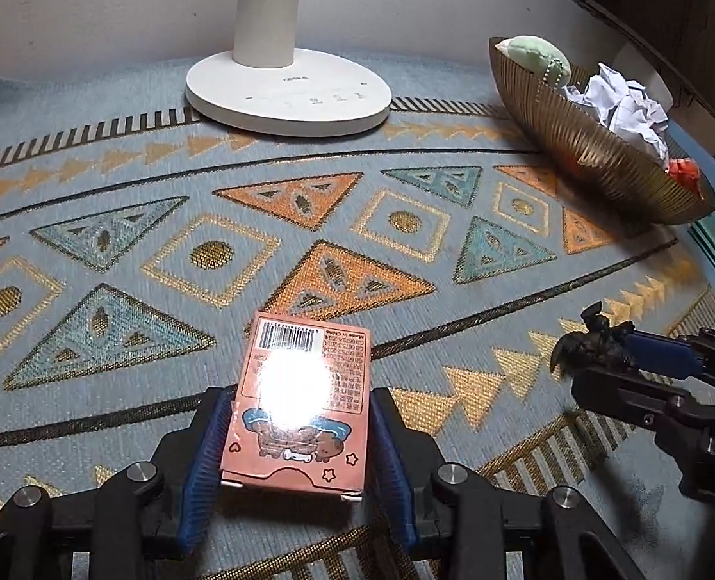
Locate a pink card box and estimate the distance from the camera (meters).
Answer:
(302, 407), 0.106 meters

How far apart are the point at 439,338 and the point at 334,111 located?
0.534 ft

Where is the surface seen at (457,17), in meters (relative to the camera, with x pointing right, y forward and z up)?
(0.132, 0.374, 0.318)

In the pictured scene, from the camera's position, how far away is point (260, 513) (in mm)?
103

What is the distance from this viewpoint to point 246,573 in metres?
0.09

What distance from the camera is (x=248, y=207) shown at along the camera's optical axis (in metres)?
0.19

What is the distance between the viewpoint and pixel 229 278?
156mm

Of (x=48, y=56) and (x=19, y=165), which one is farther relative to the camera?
(x=48, y=56)

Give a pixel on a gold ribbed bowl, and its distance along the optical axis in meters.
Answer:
(599,151), 0.223 meters

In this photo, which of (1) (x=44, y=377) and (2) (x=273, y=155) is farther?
(2) (x=273, y=155)

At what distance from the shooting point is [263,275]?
16.1 cm

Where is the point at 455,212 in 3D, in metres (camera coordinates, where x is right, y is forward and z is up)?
(0.058, 0.222, 0.045)

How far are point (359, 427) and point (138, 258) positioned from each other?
0.385ft

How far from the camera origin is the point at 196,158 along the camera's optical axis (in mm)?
203

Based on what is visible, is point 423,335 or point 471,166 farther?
point 471,166

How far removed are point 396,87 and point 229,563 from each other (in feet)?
1.22

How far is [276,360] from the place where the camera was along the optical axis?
11.5 cm

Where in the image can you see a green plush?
(538, 55)

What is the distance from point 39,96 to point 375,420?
1.182ft

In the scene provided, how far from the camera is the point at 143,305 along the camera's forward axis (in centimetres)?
13.8

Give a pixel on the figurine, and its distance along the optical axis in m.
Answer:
(590,340), 0.160 m
